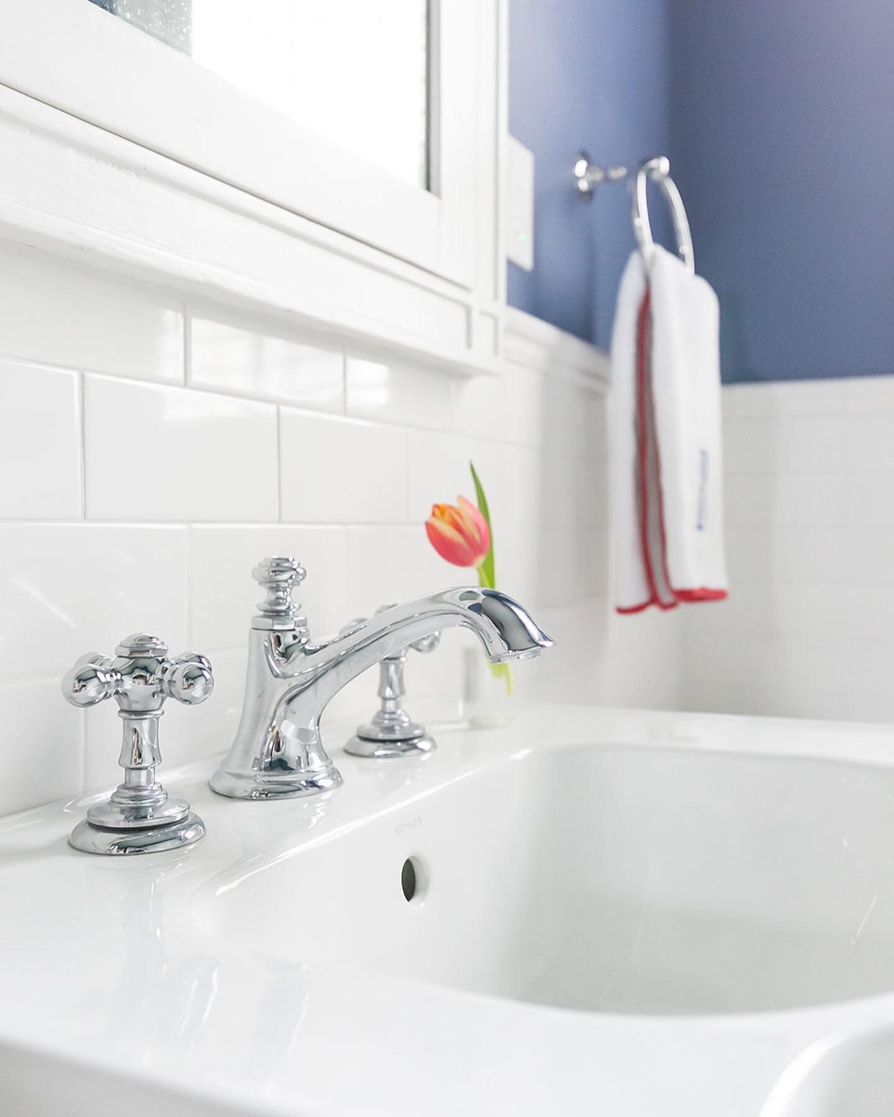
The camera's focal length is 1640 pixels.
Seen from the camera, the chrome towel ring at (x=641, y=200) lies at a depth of 1413 millimetres.
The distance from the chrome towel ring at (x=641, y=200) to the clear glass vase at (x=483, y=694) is 546 millimetres.
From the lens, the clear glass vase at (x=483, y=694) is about 1066 millimetres away.
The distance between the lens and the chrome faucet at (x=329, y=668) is 888 millimetres.
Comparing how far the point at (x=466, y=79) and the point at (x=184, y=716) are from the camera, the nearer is the point at (x=184, y=716).
